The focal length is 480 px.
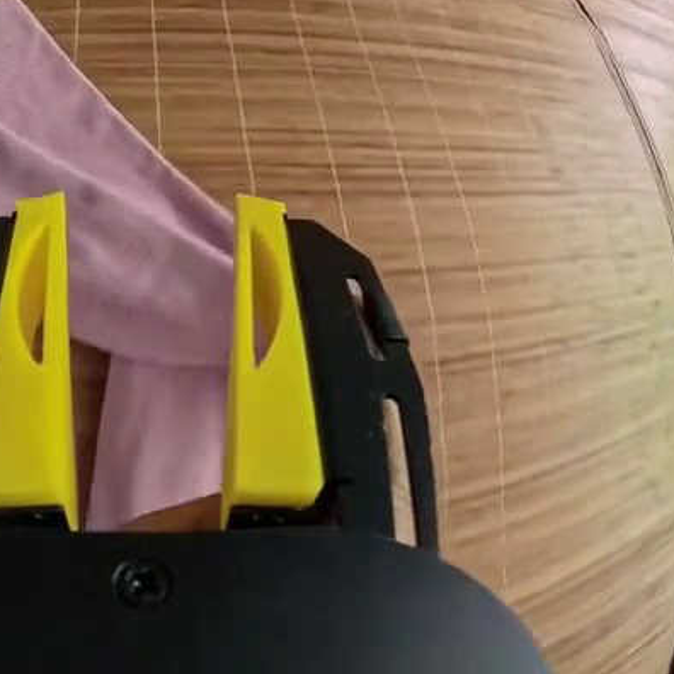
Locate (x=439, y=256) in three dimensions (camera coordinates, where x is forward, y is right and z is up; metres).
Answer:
(0.476, 0.103, 0.075)

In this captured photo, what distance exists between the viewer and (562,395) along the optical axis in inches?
20.30

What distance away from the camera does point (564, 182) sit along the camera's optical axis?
57.0 cm

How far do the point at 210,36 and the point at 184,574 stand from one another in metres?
0.51

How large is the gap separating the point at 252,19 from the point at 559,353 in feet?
1.61

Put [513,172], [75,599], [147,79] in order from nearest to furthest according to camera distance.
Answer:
[75,599] < [147,79] < [513,172]

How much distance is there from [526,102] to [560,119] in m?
0.06

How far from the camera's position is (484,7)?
0.59 metres

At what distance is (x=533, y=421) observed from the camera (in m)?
0.49

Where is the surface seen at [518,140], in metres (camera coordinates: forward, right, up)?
(0.553, 0.234, 0.220)

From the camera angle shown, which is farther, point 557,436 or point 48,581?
point 557,436

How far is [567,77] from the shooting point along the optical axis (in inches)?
24.56

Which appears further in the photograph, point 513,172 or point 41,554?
point 513,172

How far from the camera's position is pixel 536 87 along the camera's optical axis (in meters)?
0.59

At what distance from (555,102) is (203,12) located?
48.3cm

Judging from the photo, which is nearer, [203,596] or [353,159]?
[203,596]

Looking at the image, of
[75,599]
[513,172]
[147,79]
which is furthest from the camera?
[513,172]

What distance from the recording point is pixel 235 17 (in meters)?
0.43

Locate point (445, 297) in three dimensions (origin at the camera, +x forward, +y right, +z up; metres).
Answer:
(0.471, 0.105, 0.035)

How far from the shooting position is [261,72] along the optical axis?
1.424ft

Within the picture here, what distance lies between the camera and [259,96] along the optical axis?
42.8 cm

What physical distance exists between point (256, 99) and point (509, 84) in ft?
1.16
